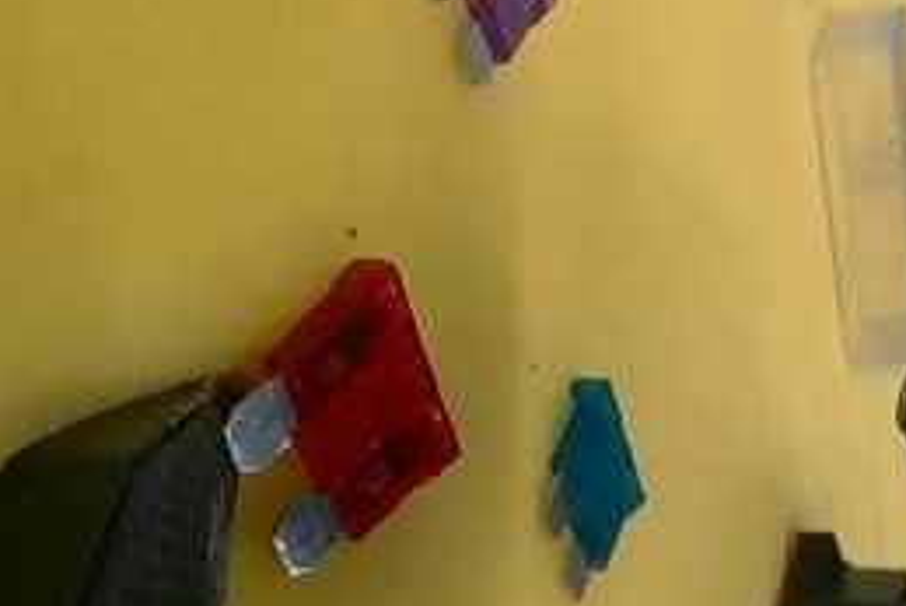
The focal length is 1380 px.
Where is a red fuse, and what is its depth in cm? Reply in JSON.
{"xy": [362, 401], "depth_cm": 10.3}
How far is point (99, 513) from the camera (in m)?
0.067
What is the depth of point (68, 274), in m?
0.086
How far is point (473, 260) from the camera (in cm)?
14.3
